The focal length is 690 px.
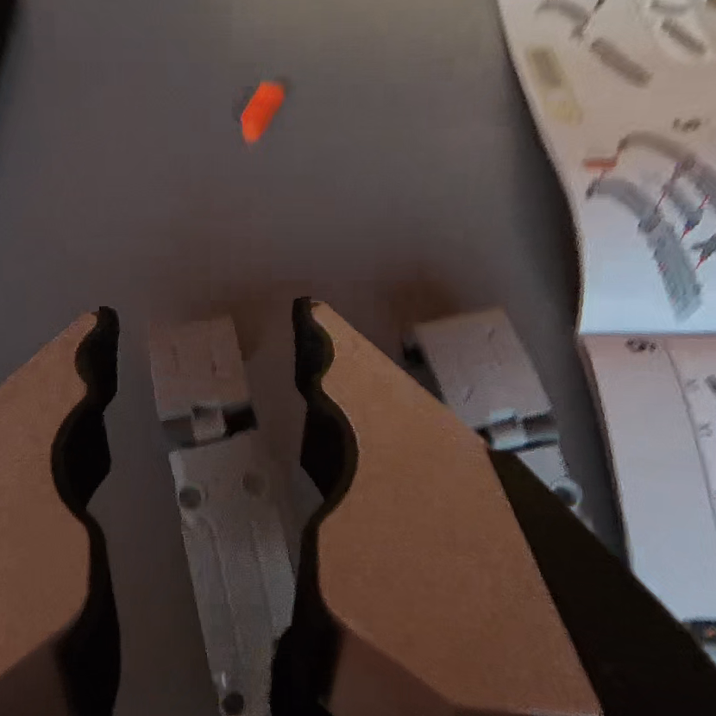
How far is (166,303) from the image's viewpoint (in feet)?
0.72

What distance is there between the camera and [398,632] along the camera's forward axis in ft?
0.24

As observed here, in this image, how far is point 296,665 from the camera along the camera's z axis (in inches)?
6.26

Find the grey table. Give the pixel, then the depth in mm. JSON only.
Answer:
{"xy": [103, 81], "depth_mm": 267}

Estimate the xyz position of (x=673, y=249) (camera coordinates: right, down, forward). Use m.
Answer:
(0.085, -0.030, 0.221)

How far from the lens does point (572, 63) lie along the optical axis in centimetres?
27.2

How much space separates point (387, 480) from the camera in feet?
0.30

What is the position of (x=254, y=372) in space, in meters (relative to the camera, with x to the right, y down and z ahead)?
(-0.034, 0.005, 0.211)

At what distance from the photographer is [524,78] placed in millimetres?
267

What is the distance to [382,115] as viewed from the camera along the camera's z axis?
26.4 cm

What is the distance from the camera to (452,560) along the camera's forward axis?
3.22 inches
